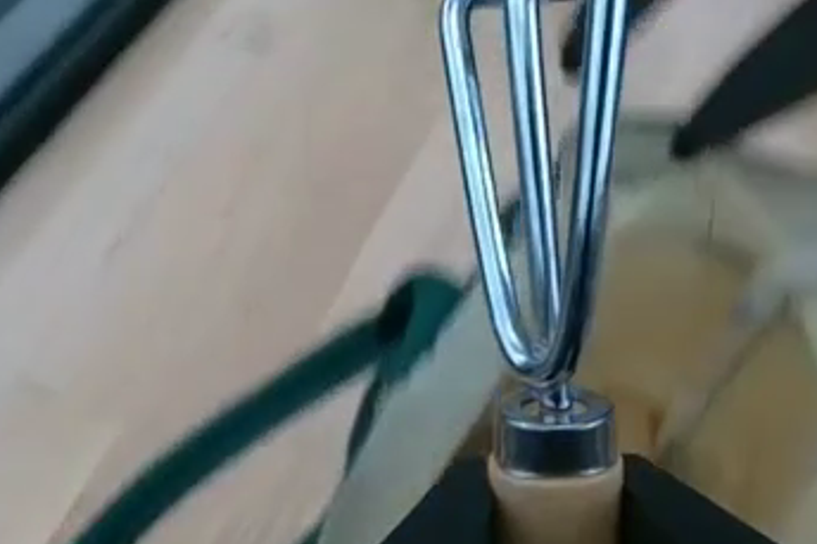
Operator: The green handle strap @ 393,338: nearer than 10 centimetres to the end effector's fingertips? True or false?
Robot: true
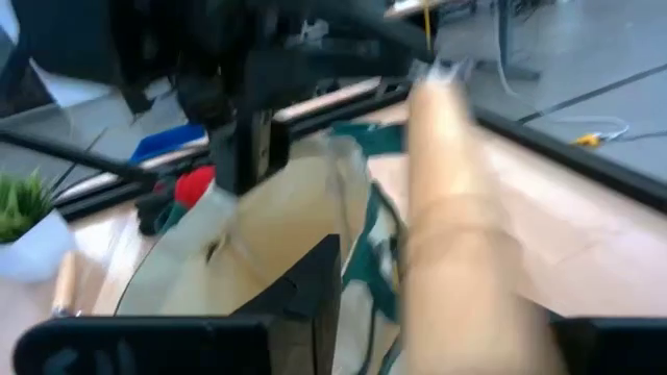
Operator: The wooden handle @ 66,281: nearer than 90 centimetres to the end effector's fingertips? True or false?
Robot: true
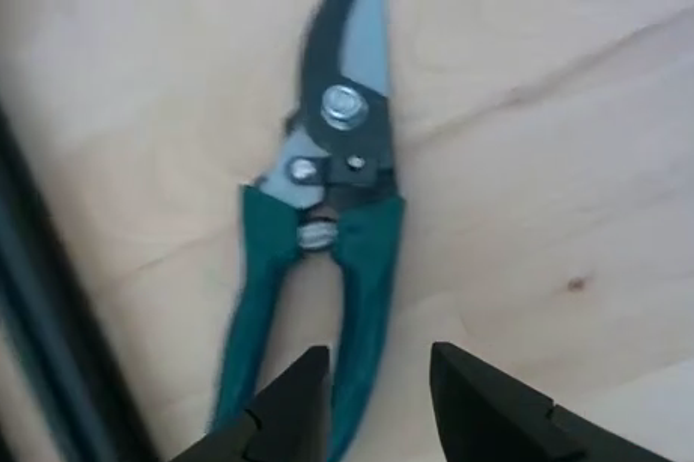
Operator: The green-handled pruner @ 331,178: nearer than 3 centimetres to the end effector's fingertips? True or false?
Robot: false
